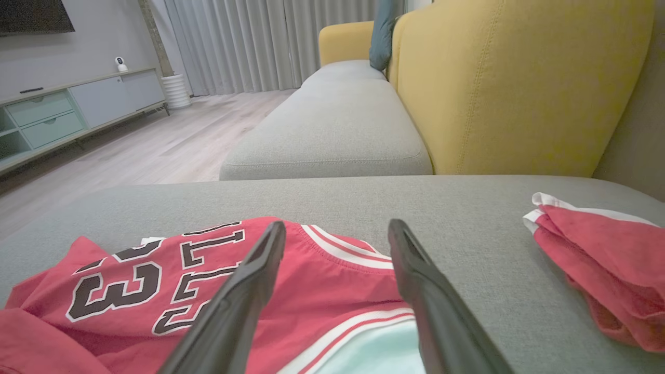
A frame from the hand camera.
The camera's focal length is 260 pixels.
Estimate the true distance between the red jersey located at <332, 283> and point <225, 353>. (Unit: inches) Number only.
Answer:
6.9
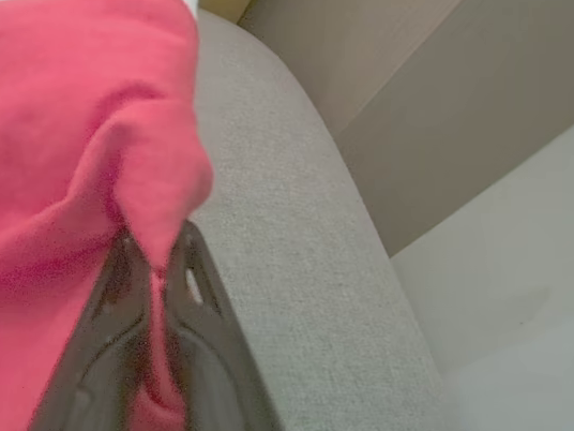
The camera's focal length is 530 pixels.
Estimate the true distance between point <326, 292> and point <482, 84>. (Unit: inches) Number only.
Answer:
9.8
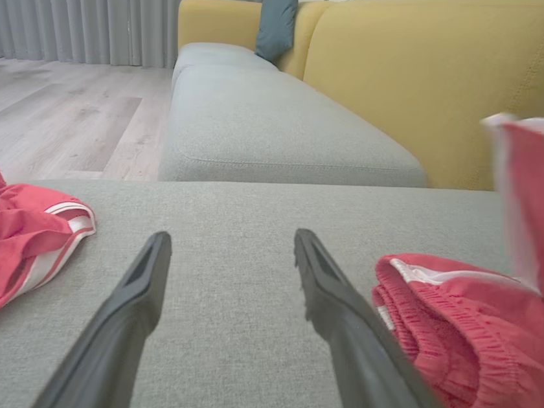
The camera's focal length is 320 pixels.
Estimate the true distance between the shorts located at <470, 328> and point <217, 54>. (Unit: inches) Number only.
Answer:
75.7
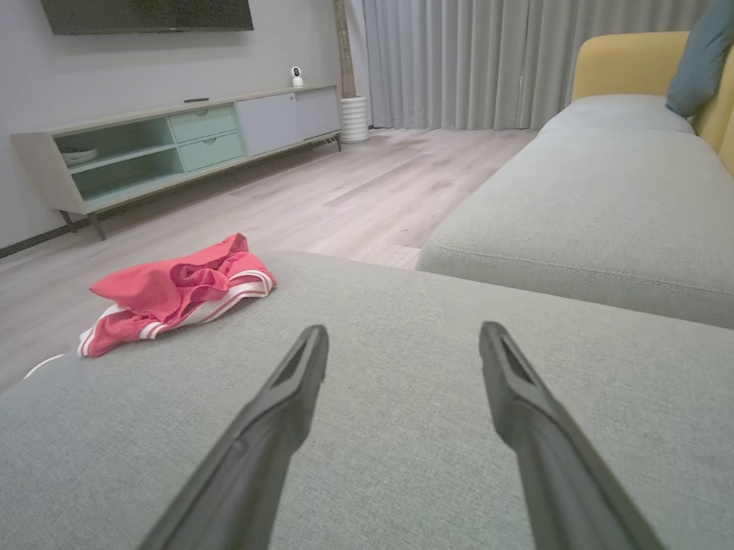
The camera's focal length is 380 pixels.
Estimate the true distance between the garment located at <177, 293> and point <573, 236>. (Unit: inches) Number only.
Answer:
22.4
